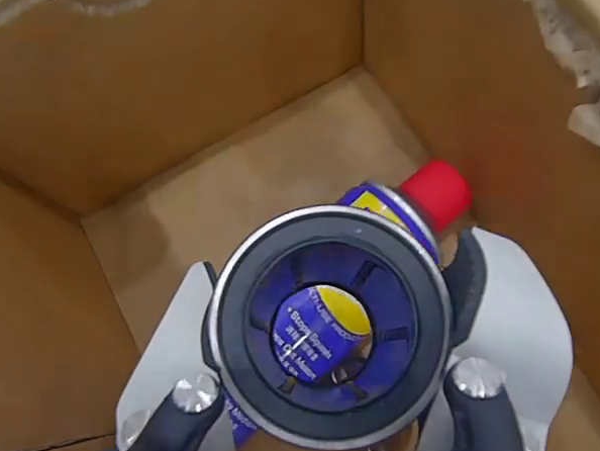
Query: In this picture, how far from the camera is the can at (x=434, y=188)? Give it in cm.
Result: Roughly 26.5 centimeters.
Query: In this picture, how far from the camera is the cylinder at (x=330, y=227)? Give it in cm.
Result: Roughly 9.7 centimeters.
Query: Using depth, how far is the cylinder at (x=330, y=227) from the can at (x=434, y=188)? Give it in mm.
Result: Roughly 183 millimeters.
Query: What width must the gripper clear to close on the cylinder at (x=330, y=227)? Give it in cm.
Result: It measures about 4.7 centimeters.
